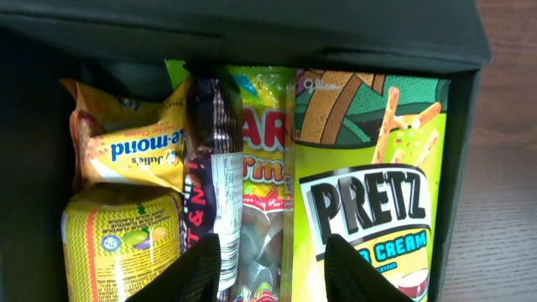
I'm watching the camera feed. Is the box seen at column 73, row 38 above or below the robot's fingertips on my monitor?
above

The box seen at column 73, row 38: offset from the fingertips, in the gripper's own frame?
left 7.9 centimetres; up 6.5 centimetres; forward 4.7 centimetres

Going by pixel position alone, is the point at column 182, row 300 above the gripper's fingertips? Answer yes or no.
no

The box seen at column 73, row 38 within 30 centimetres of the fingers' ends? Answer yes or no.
yes

